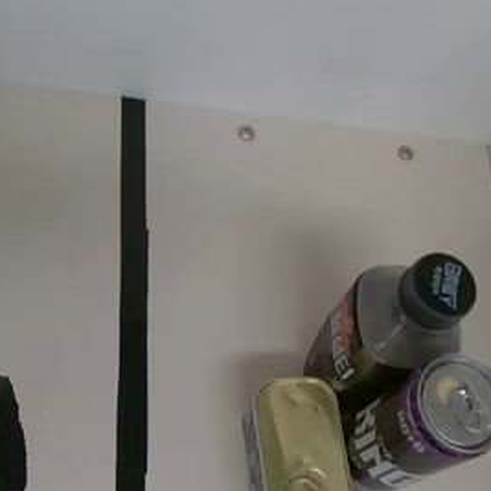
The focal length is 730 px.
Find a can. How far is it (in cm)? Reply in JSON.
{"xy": [447, 416], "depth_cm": 37.8}
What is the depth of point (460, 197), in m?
0.626
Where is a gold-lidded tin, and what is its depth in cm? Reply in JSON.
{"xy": [295, 451], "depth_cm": 45.1}
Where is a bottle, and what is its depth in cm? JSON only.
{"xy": [398, 319], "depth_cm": 40.4}
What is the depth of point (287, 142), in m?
0.589
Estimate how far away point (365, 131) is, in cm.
61.8
